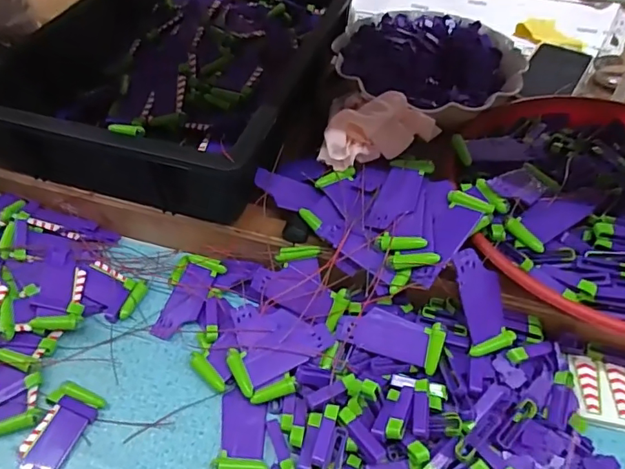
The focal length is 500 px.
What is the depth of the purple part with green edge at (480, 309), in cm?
42.2
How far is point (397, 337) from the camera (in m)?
0.434
